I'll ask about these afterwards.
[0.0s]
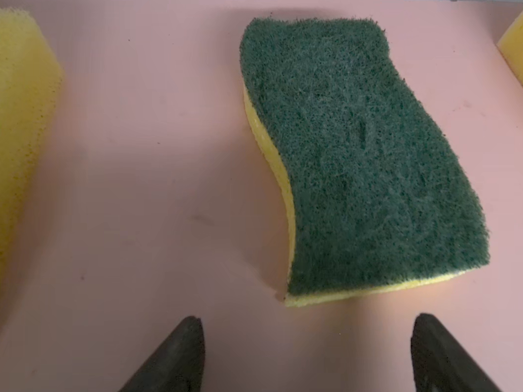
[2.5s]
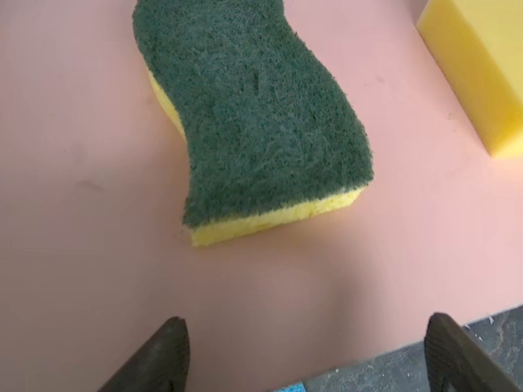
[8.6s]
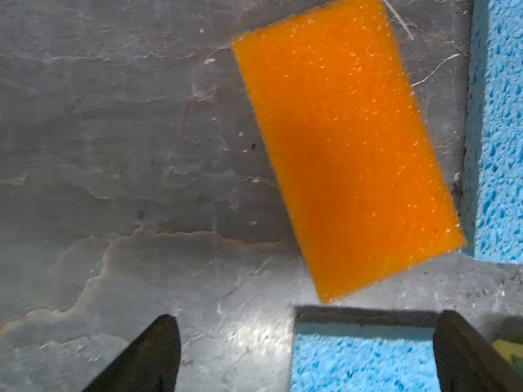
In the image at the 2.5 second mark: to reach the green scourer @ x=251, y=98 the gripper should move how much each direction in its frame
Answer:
Estimate: 2.0 cm left, 4.7 cm up and 5.9 cm forward.
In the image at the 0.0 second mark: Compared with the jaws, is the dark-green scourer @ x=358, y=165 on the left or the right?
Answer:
I'd say right.
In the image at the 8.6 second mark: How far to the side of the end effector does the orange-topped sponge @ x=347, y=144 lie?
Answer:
1.8 cm right or so.
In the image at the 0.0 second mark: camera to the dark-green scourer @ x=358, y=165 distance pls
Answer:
About 11.5 cm from the camera.
